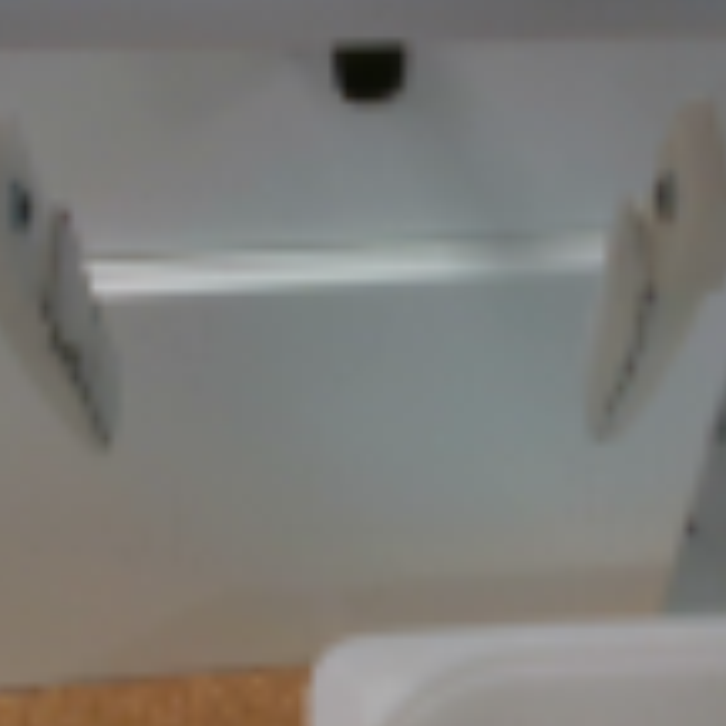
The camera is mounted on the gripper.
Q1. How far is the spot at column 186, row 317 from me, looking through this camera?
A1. 37.8 cm.

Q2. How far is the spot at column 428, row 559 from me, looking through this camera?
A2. 48.4 cm.

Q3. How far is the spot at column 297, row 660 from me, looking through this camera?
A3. 54.0 cm.

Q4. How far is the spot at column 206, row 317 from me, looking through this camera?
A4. 37.9 cm.

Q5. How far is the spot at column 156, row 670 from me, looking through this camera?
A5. 54.2 cm.

